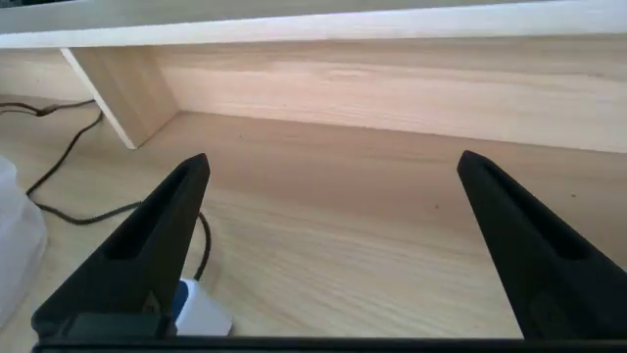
point (226, 329) depth - 24.2 centimetres
farther target (point (48, 288), point (290, 330)) - Point (48, 288)
camera-to-point (480, 333) distance - 21.7 centimetres
sensor-to-point (564, 209) distance - 28.1 centimetres
point (564, 209) → point (541, 192) length - 2.4 centimetres
depth of point (541, 192) - 29.8 centimetres
